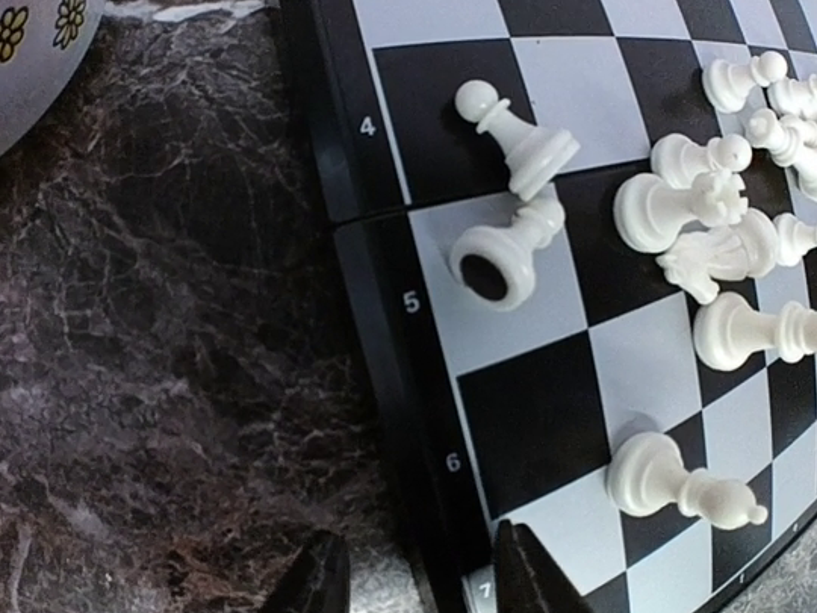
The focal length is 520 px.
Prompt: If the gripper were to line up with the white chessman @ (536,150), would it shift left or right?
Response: right

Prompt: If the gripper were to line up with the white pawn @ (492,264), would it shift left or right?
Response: right

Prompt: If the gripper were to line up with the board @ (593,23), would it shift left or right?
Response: right

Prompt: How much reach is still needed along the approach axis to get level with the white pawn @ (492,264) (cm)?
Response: about 2.0 cm

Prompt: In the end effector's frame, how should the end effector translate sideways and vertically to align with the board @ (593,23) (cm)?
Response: 4.2 cm to the right, then 9.8 cm up

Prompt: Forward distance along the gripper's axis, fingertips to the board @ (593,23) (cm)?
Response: about 6.4 cm

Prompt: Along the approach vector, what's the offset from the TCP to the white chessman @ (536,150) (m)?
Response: about 0.028 m

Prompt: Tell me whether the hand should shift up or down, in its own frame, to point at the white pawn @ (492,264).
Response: up

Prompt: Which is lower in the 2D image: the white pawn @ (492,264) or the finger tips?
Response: the finger tips

